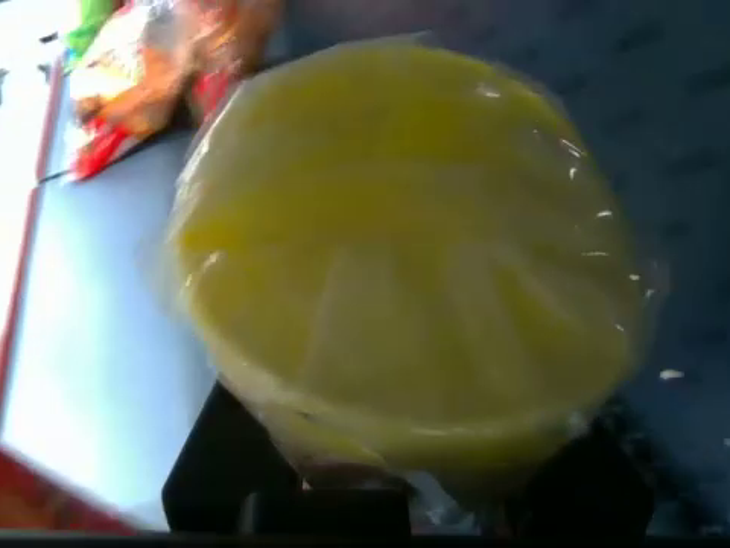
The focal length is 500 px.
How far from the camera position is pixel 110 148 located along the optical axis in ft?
1.595

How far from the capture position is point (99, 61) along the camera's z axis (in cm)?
46.8

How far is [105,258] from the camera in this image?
15.37 inches

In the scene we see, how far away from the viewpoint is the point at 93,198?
44.4 centimetres

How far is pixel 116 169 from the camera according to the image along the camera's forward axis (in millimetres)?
472

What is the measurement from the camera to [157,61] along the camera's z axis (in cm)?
45.7

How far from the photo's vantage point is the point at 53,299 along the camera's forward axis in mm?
364

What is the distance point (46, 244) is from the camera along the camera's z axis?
40.6 cm

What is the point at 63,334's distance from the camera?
1.118ft
